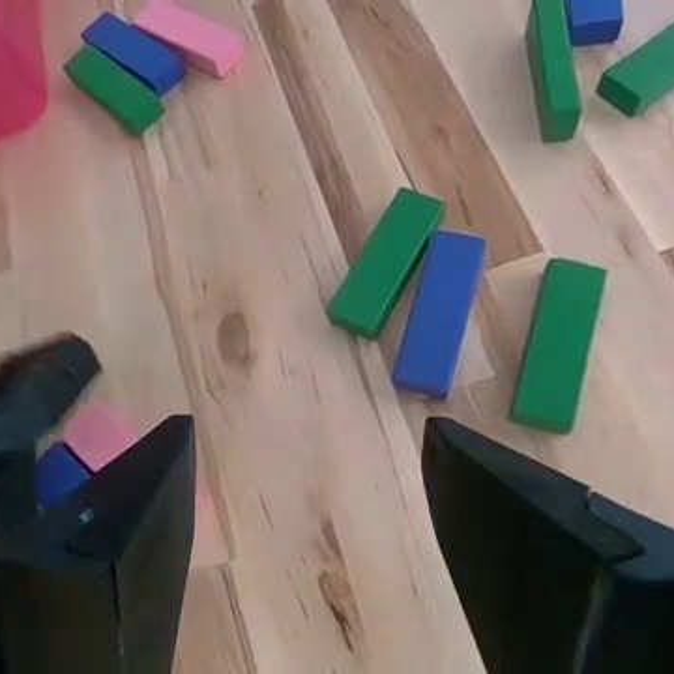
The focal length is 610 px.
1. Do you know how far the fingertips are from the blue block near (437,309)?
7.0 inches
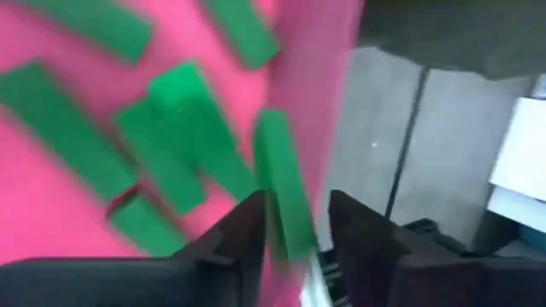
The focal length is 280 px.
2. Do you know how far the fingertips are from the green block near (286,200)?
0.3 inches
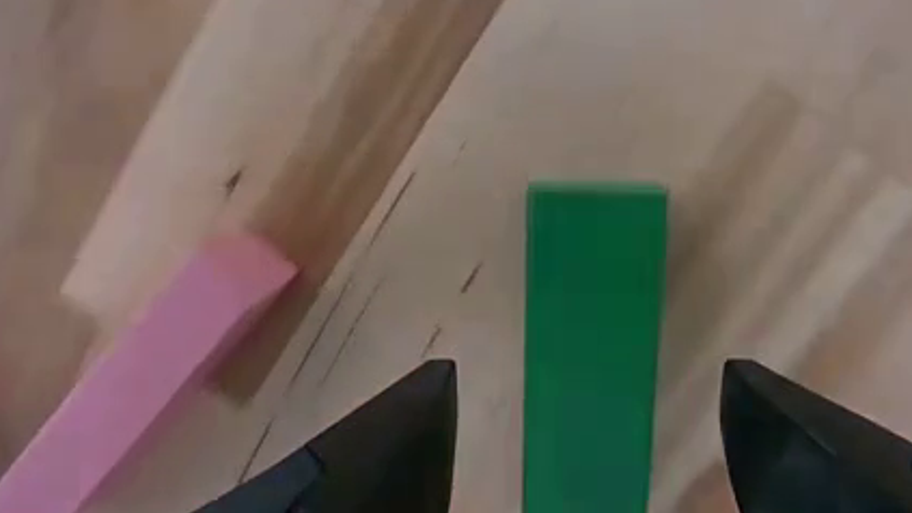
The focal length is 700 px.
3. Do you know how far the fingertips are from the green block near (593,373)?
0.9 inches
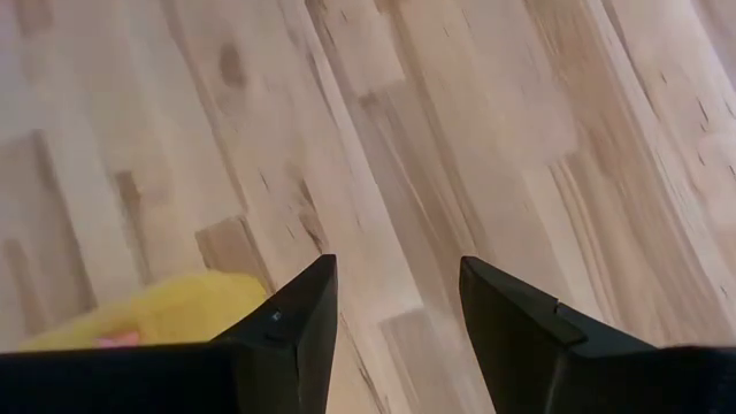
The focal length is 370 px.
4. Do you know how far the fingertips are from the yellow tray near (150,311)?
9.2 inches
